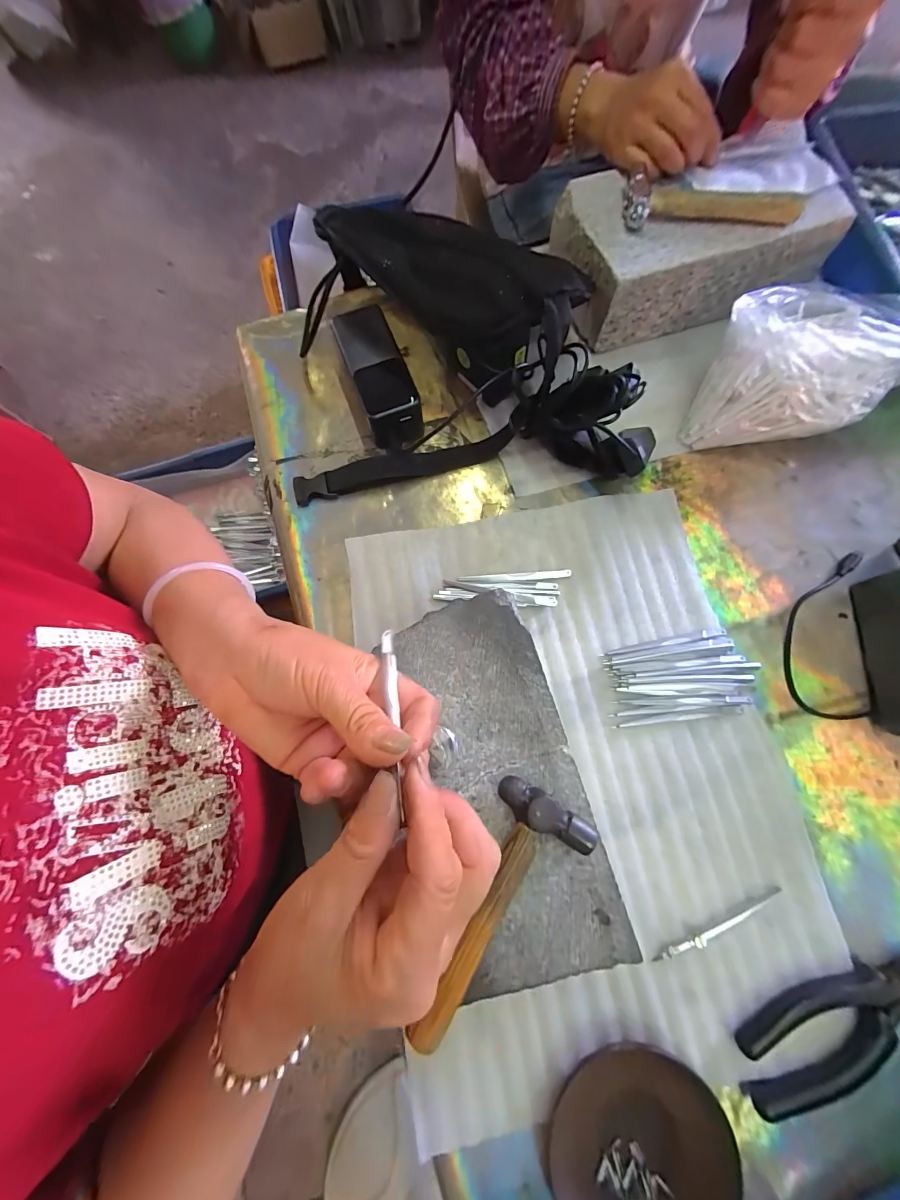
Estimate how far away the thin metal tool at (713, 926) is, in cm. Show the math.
Opposite edges: (654, 961), (780, 888)
Actual size across the view ≈ 10.5 cm
Size in pixels = √((780 - 654)² + (961 - 888)²) = 146 px
Focal length ≈ 390 px
Distance from the camera = focal length · actual size / size in pixels = 390 · 10.5 / 146 = 28.0 cm
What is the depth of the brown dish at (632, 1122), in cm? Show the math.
Opposite edges: (545, 1147), (738, 1147)
Actual size across the view ≈ 12.3 cm
Size in pixels = 738 - 545 = 193 px
Distance from the camera = focal length · actual size / size in pixels = 390 · 12.3 / 193 = 24.9 cm
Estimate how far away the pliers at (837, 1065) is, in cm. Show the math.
Opposite edges: (741, 1085), (899, 1024)
Actual size across the view ≈ 11.5 cm
Size in pixels = √((899 - 741)² + (1085 - 1024)²) = 169 px
Distance from the camera = focal length · actual size / size in pixels = 390 · 11.5 / 169 = 26.5 cm
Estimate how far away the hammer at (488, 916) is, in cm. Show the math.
Opposite edges: (587, 821), (409, 1045)
Actual size across the view ≈ 17.3 cm
Size in pixels = √((587 - 409)² + (1045 - 821)²) = 286 px
Distance from the camera = focal length · actual size / size in pixels = 390 · 17.3 / 286 = 23.6 cm
